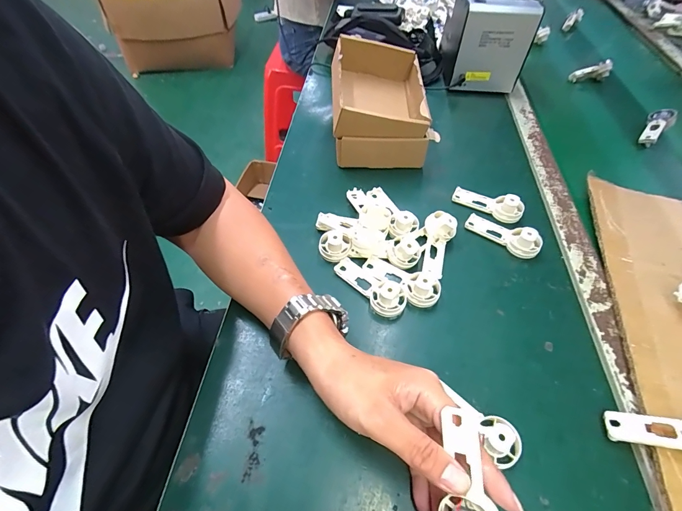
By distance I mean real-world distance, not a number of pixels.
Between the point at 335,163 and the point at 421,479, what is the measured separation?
423 millimetres

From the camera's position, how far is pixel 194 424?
0.32m

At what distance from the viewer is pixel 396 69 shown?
22.74 inches

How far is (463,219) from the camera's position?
47.9cm

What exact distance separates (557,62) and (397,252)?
0.75m

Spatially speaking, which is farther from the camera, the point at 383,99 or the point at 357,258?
the point at 383,99

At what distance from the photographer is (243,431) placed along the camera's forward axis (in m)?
0.32

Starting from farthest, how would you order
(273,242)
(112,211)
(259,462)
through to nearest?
(273,242) → (259,462) → (112,211)

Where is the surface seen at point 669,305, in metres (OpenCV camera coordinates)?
(0.376, 0.057, 0.402)

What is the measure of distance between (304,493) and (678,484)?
0.998 feet

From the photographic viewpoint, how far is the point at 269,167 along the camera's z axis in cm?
147.6

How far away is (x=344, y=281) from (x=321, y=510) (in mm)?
222

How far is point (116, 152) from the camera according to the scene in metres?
0.27

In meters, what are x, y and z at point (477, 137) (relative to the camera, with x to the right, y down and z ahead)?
(0.242, -0.209, 0.624)

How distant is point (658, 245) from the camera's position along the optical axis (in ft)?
1.50

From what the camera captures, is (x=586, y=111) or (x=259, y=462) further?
(x=586, y=111)

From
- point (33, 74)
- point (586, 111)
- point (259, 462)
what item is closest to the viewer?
point (33, 74)

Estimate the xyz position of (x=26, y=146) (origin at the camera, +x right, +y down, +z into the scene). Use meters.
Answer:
(-0.185, -0.064, 0.207)

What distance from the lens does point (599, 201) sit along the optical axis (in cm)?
49.9

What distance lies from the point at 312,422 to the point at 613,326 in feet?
1.11

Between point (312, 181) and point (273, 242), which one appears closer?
point (273, 242)

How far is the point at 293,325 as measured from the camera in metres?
0.31

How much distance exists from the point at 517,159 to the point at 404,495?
51.6cm
